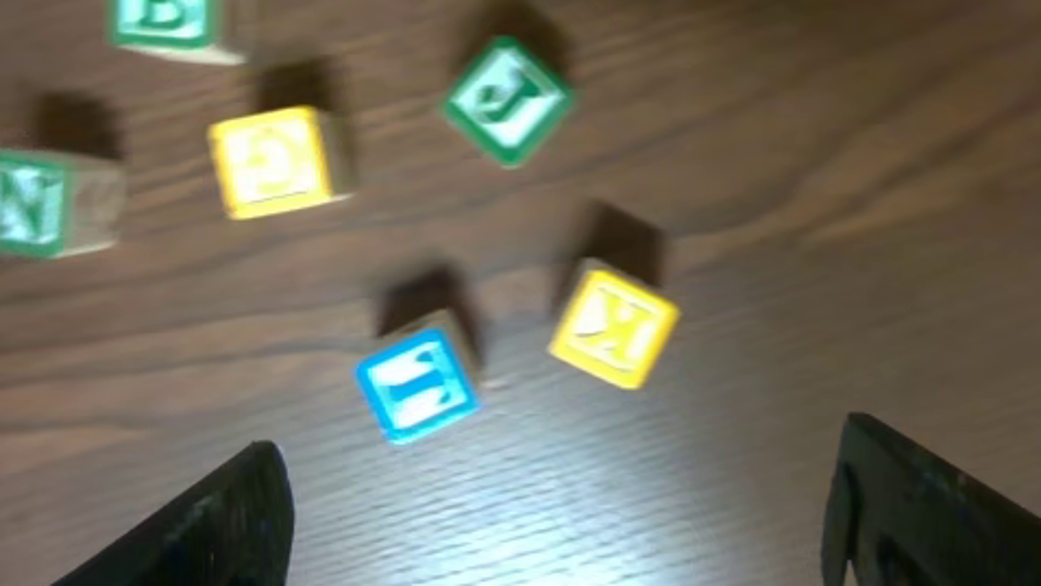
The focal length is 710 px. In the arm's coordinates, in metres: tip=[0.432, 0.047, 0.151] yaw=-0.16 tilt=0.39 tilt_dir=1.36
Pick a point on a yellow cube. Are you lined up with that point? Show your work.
Yellow cube: pixel (621, 316)
Where the gripper would land: (538, 314)
Offset right in the picture ≈ 0.026 m
Offset up in the picture ≈ 0.004 m
Picture right, in the arm's axes = (cos(yaw), sin(yaw)) = (cos(-0.16), sin(-0.16)) = (0.987, -0.159)
Picture up, in the arm's axes = (-sin(yaw), cos(yaw)) = (0.159, 0.987)
Move = offset right × picture right + offset up × picture up = 0.026 × (0.987, -0.159) + 0.004 × (0.159, 0.987) = (0.026, 0.000) m
New position = tip + move = (0.432, 0.047) + (0.026, 0.000) = (0.458, 0.047) m
Distance to move = √(0.026² + 0.000²) = 0.026 m
Lined up (within 0.02 m)? 0.026 ≥ 0.02, so no
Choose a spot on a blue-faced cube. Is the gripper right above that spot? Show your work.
Blue-faced cube: pixel (412, 377)
Where the gripper would land: (538, 314)
Offset right in the picture ≈ -0.040 m
Offset up in the picture ≈ -0.016 m
Picture right, in the arm's axes = (cos(yaw), sin(yaw)) = (cos(-0.16), sin(-0.16)) = (0.987, -0.159)
Picture up, in the arm's axes = (-sin(yaw), cos(yaw)) = (0.159, 0.987)
Move = offset right × picture right + offset up × picture up = -0.040 × (0.987, -0.159) + (-0.016) × (0.159, 0.987) = (-0.042, -0.009) m
New position = tip + move = (0.432, 0.047) + (-0.042, -0.009) = (0.390, 0.038) m
Distance to move = √((-0.042)² + (-0.009)²) = 0.043 m
Lined up (within 0.02 m)? 0.043 ≥ 0.02, so no
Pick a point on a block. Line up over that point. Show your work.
Block: pixel (44, 208)
Where the gripper would land: (538, 314)
Offset right in the picture ≈ -0.152 m
Offset up in the picture ≈ 0.038 m
Picture right, in the arm's axes = (cos(yaw), sin(yaw)) = (cos(-0.16), sin(-0.16)) = (0.987, -0.159)
Picture up, in the arm's axes = (-sin(yaw), cos(yaw)) = (0.159, 0.987)
Move = offset right × picture right + offset up × picture up = -0.152 × (0.987, -0.159) + 0.038 × (0.159, 0.987) = (-0.144, 0.062) m
New position = tip + move = (0.432, 0.047) + (-0.144, 0.062) = (0.288, 0.109) m
Distance to move = √((-0.144)² + 0.062²) = 0.157 m
Already lined up (within 0.02 m)? 0.157 ≥ 0.02, so no
